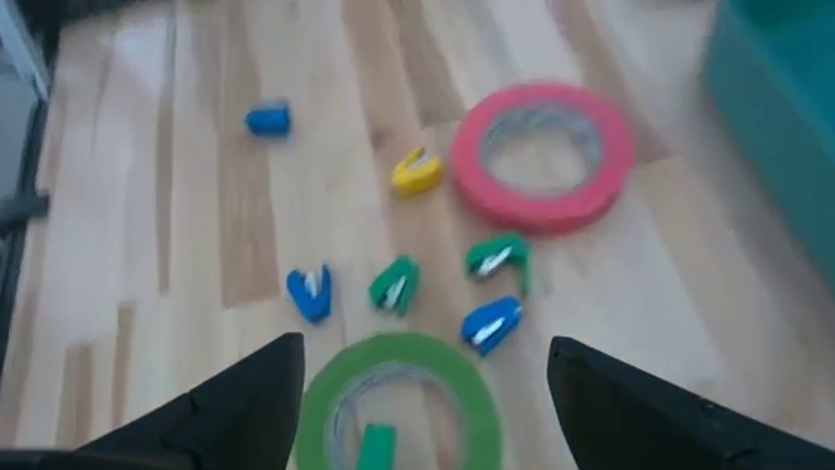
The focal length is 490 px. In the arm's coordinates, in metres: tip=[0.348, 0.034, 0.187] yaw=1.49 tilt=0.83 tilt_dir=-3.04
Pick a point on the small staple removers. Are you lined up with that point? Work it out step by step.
Small staple removers: at (309, 292)
Going straight down, the gripper lands at: (466, 443)
Offset right in the image ≈ -0.100 m
Offset up in the image ≈ 0.101 m
Image right, in the arm's axes = (cos(yaw), sin(yaw)) = (cos(1.49), sin(1.49)) = (0.081, 0.997)
Image up, in the arm's axes = (-sin(yaw), cos(yaw)) = (-0.997, 0.081)
Move = offset right · image right + offset up · image up = -0.100 · (0.081, 0.997) + 0.101 · (-0.997, 0.081) = (-0.109, -0.092) m
New position = tip + move = (0.348, 0.034) + (-0.109, -0.092) = (0.239, -0.058) m
Length of the move = √((-0.109)² + (-0.092)²) = 0.143 m
Lined up (within 0.02 m)? 0.143 ≥ 0.02, so no
